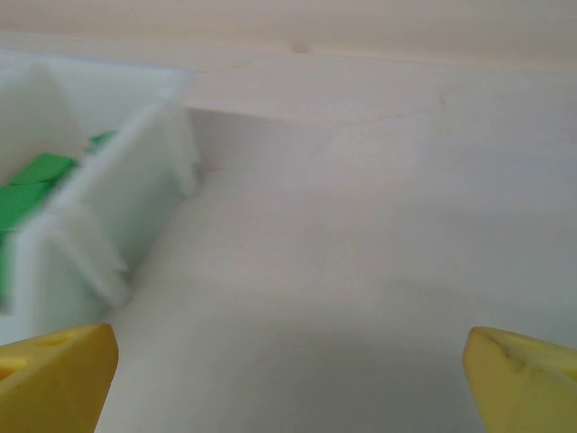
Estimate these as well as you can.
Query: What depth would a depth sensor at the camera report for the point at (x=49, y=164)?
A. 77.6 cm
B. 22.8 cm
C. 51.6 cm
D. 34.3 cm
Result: B. 22.8 cm
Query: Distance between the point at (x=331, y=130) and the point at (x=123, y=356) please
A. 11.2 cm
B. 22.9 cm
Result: B. 22.9 cm
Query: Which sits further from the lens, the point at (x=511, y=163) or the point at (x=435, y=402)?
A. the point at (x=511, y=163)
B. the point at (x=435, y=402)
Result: A. the point at (x=511, y=163)
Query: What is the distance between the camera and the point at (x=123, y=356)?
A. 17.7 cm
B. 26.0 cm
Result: A. 17.7 cm
